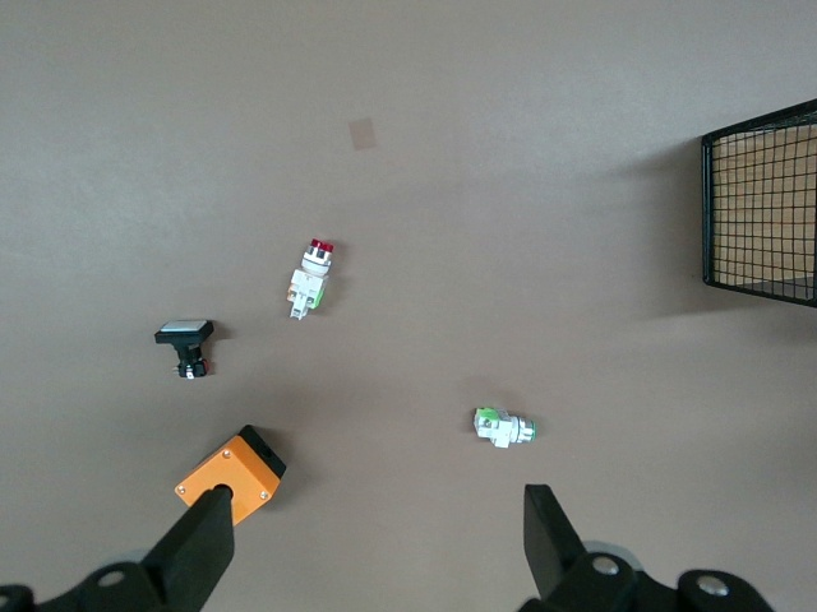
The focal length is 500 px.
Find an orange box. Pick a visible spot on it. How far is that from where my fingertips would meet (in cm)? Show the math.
Where the fingertips would meet: pixel (381, 498), depth ~ 16.4 cm
Orange box: pixel (245, 466), depth ~ 51.1 cm
Forward = object depth - fingertip depth = 51.1 - 16.4 = 34.7 cm
Right of the fingertips ~ -16.2 cm
Down from the fingertips ~ 9.8 cm
Total distance = sqrt(forward**2 + right**2 + down**2) = sqrt(34.7**2 + (-16.2)**2 + 9.8**2) = 39.5 cm
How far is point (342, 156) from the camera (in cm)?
51.1
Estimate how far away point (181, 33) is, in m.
0.489
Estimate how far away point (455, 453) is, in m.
0.574
